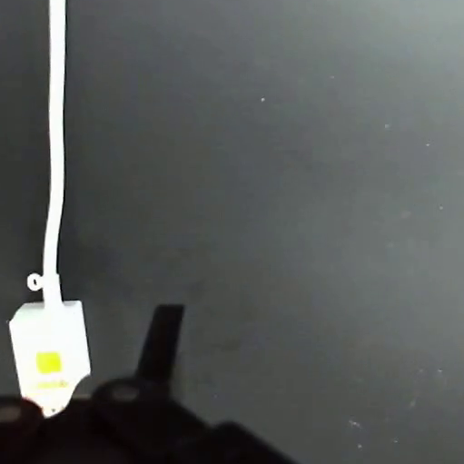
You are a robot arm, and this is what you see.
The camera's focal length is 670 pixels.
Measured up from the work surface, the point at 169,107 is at 0.0cm.
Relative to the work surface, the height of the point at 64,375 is 4.0cm.
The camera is 52.0cm above the work surface.
